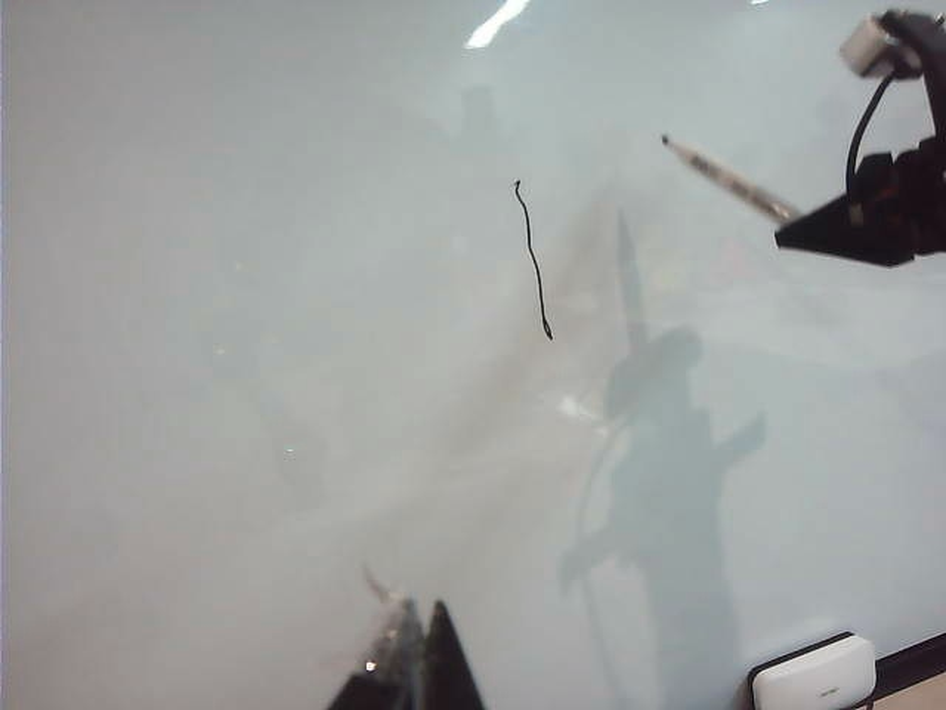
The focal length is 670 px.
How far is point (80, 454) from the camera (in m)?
0.473
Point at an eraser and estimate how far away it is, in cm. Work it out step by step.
Pixel: (812, 673)
Endpoints: (751, 670), (875, 670)
Apparent size = 875 - 751 = 124 px
Physical size ≈ 12.5 cm
Depth = focal length * physical size / apparent size = 670 * 12.5 / 124 = 67.5 cm
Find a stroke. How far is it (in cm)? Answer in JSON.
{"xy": [531, 261], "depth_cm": 53.6}
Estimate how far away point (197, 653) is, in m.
0.513
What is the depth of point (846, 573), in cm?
66.0
